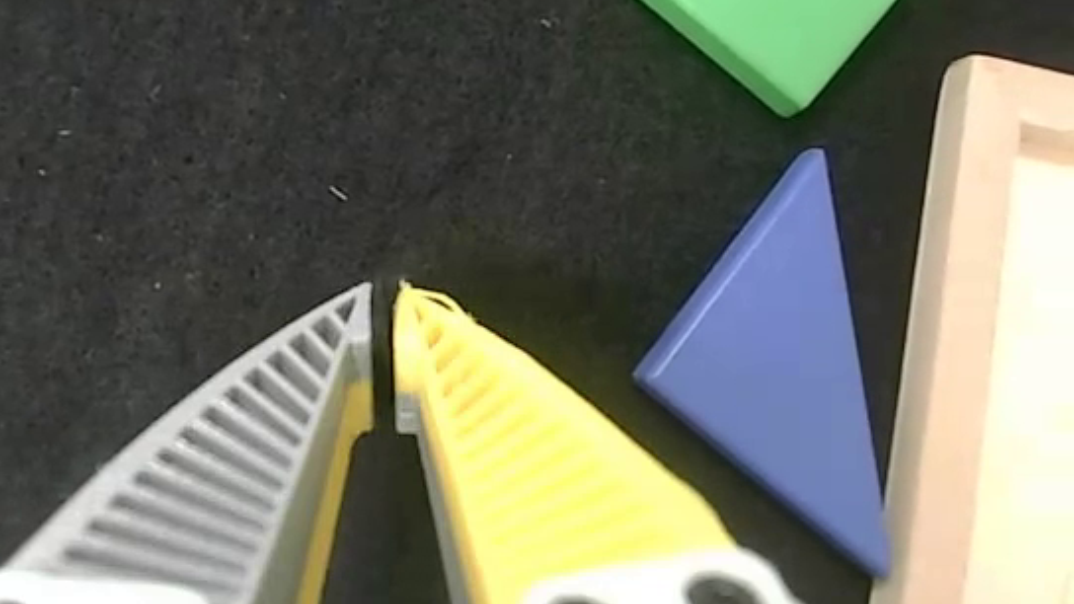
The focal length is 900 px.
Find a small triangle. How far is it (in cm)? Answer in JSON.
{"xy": [757, 364], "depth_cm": 13.5}
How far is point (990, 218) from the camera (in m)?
0.140
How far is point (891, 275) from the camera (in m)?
0.145
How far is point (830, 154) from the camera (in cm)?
14.8
